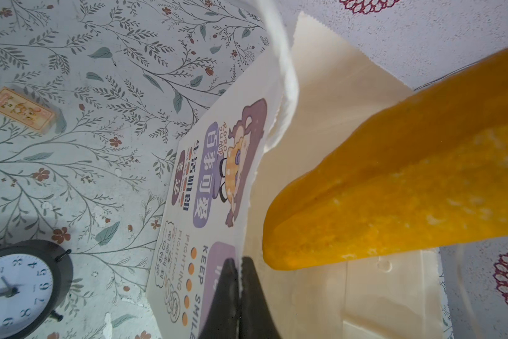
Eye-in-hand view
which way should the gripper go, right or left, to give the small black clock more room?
right
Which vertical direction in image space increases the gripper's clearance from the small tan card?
down
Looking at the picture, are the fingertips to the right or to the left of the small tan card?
right
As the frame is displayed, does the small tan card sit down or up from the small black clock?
up
